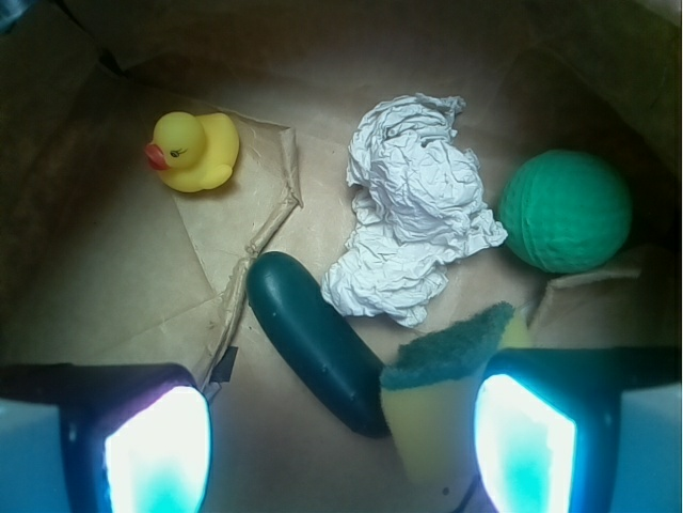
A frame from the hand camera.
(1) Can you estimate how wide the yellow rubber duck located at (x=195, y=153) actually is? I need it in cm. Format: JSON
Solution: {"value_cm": 3.3}
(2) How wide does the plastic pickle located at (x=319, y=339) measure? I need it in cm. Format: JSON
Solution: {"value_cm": 2.4}
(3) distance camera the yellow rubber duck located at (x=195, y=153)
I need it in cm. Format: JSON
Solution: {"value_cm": 12.5}
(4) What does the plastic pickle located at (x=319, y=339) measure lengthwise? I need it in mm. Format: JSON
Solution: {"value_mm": 70}
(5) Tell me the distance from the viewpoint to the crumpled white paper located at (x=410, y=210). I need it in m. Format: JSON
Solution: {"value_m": 0.107}
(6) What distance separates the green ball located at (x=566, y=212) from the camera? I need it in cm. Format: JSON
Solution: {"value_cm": 10.1}
